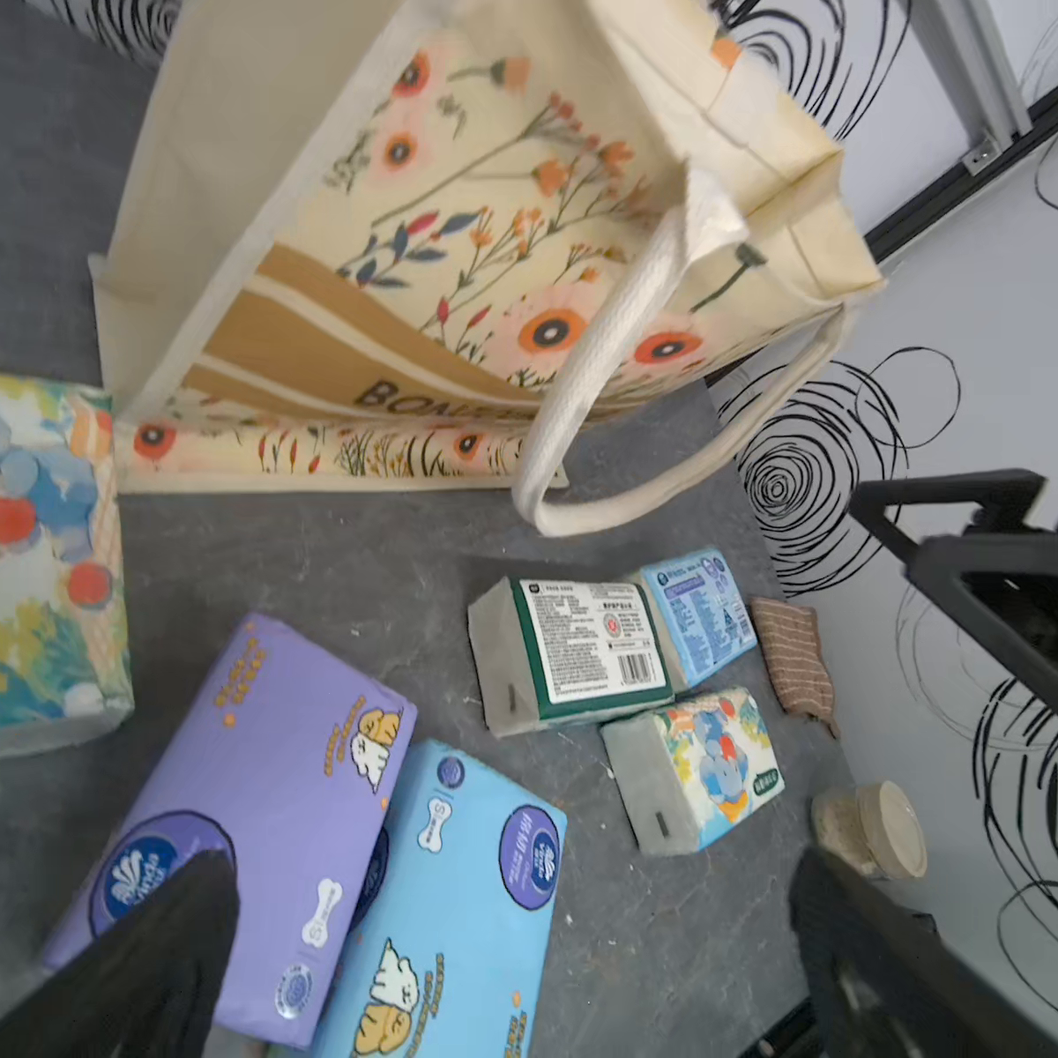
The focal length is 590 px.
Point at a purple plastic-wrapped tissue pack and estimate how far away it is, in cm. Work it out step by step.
Position in the image: (279, 769)
Edges: (144, 787), (367, 864)
Size in the image = √((367 - 144)² + (864 - 787)²) = 236 px
Real size ≈ 9.5 cm
Distance from the camera = focal length × real size / size in the image = 590 × 9.5 / 236 = 23.8 cm
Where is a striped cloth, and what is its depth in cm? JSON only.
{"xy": [784, 622], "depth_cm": 70.3}
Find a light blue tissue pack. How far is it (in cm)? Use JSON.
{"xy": [690, 589], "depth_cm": 51.1}
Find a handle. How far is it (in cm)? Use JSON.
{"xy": [702, 226], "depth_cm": 19.9}
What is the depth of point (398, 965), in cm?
25.0
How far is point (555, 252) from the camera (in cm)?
25.6
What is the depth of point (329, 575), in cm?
36.9
